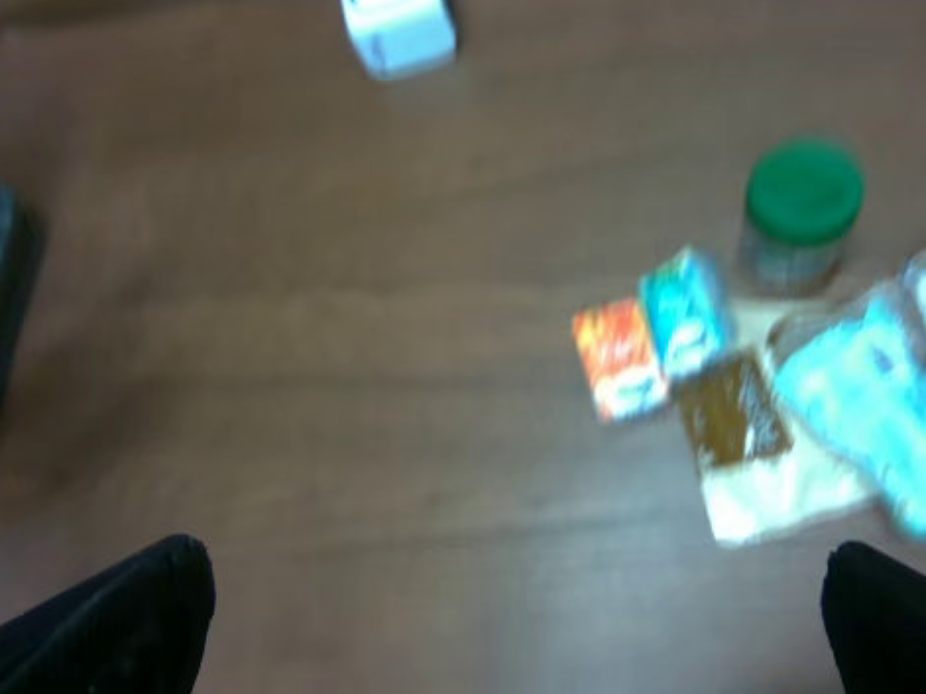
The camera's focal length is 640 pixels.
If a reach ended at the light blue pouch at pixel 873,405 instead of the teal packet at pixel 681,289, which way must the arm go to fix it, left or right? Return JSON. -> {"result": "left"}
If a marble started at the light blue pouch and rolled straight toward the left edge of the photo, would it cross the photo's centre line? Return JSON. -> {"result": "yes"}
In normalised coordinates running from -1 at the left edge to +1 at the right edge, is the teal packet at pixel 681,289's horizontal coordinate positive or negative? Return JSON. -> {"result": "positive"}
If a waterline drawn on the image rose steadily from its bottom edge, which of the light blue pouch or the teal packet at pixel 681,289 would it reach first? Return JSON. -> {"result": "the light blue pouch"}
